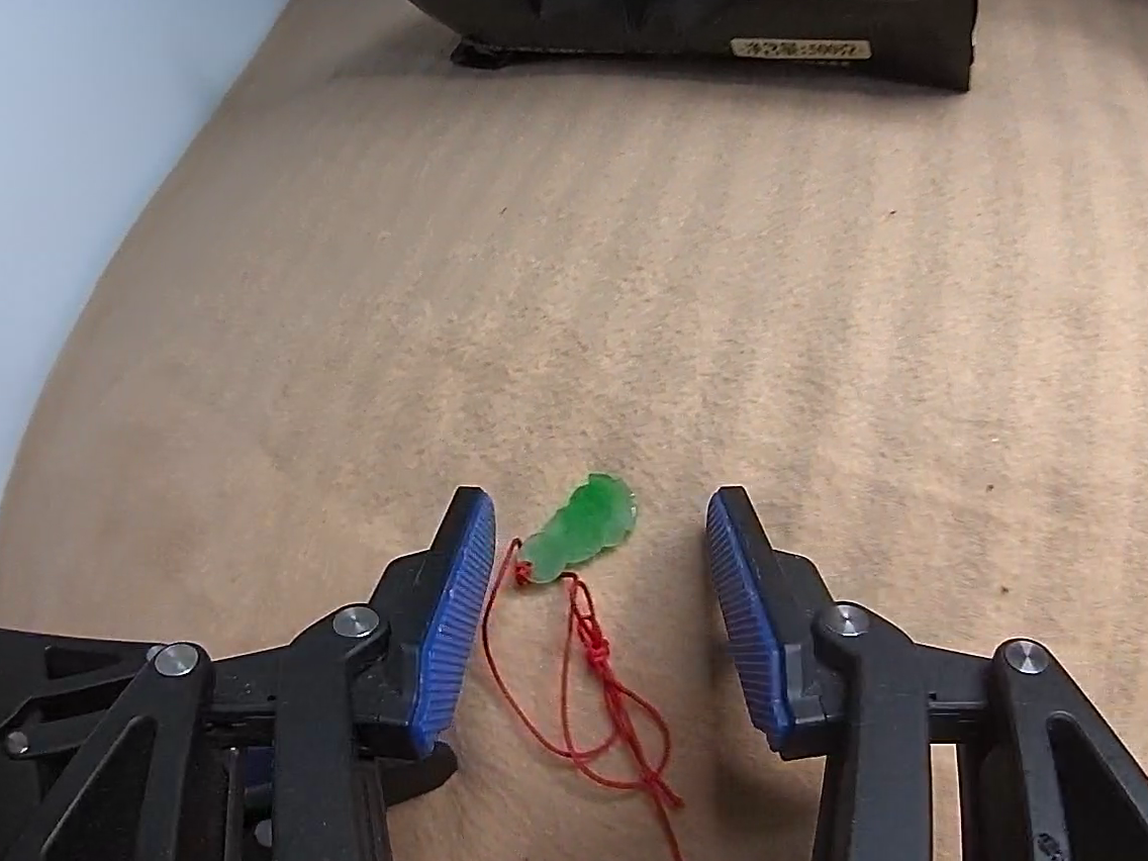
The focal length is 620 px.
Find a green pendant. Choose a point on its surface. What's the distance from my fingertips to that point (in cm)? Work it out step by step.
Where the fingertips would meet: pixel (606, 513), depth: about 12.9 cm
Green pendant: pixel (599, 516), depth: about 13.5 cm
Forward = object depth - fingertip depth = 13.5 - 12.9 = 0.6 cm
Right of the fingertips: about -0.1 cm
Down from the fingertips: about 0.2 cm
Distance = sqrt(forward^2 + right^2 + down^2) = sqrt(0.6^2 + (-0.1)^2 + 0.2^2) = 0.6 cm
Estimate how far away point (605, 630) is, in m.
0.123
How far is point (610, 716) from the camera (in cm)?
11.2
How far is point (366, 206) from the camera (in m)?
0.233
